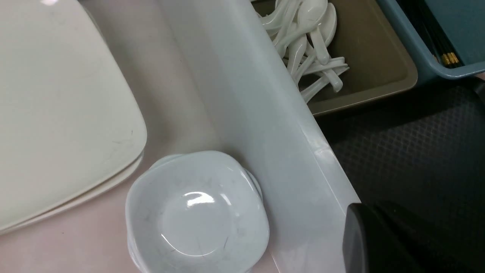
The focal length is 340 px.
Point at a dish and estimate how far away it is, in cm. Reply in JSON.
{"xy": [197, 212], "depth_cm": 34.8}
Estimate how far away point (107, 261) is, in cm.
32.8
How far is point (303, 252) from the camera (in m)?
0.319
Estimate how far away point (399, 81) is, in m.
0.408
